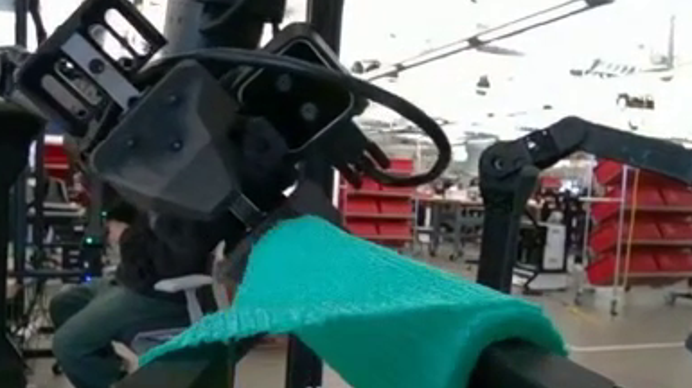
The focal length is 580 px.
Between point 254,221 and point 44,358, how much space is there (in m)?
3.186

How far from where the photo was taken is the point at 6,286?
0.550 meters

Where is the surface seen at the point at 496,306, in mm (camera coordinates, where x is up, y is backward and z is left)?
(-17, -90, -23)

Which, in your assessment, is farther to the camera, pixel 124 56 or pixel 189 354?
pixel 124 56

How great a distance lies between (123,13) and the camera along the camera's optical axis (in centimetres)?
23.7

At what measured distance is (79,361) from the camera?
2277mm

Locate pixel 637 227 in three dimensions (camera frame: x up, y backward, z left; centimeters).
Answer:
(-31.7, -555.3, -262.1)

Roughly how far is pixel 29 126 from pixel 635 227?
580.2cm

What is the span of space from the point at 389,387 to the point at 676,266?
6.337 m

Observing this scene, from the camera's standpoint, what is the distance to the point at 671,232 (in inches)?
220.52

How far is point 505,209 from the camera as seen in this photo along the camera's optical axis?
778 mm

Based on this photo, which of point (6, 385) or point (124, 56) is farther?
point (6, 385)

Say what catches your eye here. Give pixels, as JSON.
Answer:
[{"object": "roll", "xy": [372, 315]}]

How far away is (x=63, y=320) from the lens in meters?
2.468

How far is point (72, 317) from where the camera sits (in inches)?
94.68

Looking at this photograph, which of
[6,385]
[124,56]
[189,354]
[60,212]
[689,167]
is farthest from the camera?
[60,212]

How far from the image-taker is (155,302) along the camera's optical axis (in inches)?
89.11

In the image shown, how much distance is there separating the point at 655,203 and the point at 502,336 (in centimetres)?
614.4
